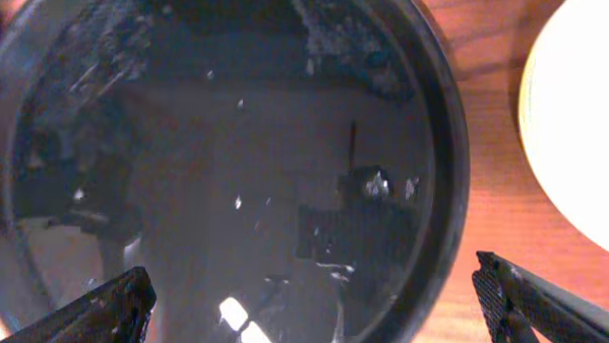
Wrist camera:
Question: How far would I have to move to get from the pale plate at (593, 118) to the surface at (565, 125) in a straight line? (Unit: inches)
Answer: 0.8

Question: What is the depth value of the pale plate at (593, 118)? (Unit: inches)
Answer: 7.9

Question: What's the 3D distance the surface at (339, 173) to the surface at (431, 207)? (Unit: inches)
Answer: 2.5

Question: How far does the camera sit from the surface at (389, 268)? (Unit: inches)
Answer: 8.4

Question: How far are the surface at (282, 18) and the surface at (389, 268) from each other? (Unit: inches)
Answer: 7.3

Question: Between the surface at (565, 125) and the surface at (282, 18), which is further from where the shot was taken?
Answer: surface at (282, 18)

